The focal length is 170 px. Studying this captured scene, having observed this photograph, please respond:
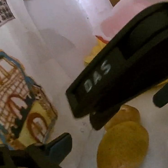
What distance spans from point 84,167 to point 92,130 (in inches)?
2.43

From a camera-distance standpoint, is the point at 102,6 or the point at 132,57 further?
the point at 102,6

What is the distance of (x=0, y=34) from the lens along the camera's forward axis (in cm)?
15.8

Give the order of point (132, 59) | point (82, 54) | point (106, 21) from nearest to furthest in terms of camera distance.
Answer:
point (132, 59) < point (106, 21) < point (82, 54)

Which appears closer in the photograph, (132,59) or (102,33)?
(132,59)

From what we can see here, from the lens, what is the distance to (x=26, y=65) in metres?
0.18

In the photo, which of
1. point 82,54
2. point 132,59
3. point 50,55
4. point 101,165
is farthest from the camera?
point 82,54

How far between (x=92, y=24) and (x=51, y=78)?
24.3 centimetres

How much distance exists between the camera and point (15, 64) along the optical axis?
0.534ft

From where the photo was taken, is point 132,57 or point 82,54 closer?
point 132,57

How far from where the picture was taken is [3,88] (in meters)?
0.14

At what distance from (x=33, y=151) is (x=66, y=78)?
0.15m

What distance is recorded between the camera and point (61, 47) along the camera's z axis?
0.843ft

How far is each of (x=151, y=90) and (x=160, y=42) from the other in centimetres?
22.5

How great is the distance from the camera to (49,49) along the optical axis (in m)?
0.23

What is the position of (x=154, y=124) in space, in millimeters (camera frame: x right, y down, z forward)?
(95, 55, 210)

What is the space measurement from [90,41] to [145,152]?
0.26 m

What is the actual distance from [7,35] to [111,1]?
0.928ft

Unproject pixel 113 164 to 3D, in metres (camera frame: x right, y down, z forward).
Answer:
(0.027, 0.080, 0.152)

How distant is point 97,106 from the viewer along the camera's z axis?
103mm

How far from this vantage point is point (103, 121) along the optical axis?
5.28 inches

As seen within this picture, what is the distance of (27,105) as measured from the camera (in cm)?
15.5

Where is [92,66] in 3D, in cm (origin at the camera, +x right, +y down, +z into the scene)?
(0.4, -0.9, 9.0)
